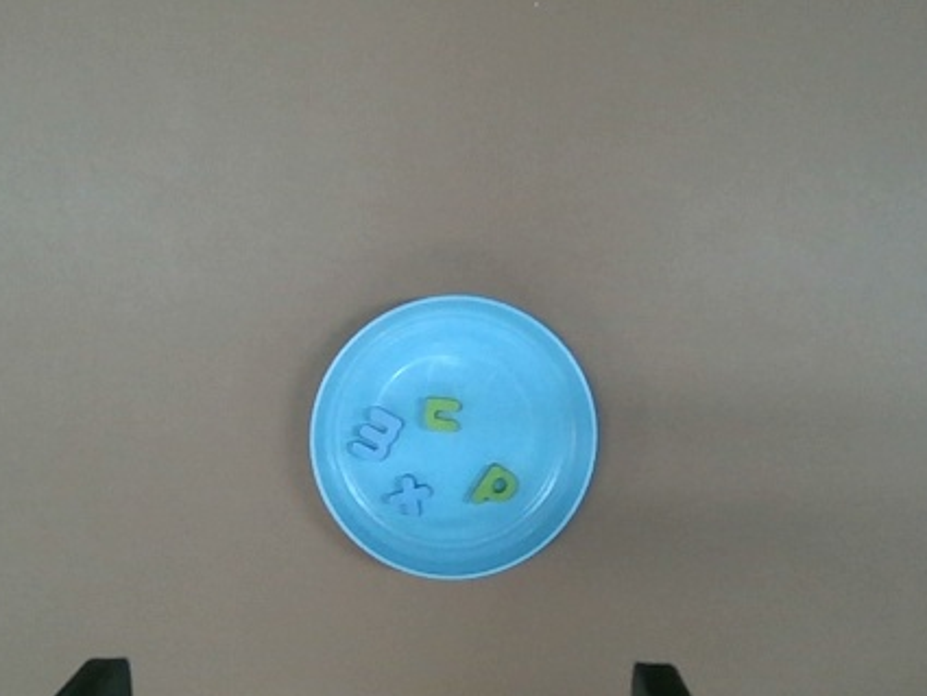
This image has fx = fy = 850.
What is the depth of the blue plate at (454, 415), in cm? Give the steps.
Actual span ≈ 19.9 cm
Edges: (310, 436), (596, 436)
Span in pixels = 596 - 310 = 286 px
Depth = focal length · actual span / span in pixels = 850 · 19.9 / 286 = 59.1 cm
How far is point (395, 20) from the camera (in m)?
0.578
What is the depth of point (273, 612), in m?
0.617
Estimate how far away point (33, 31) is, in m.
0.560
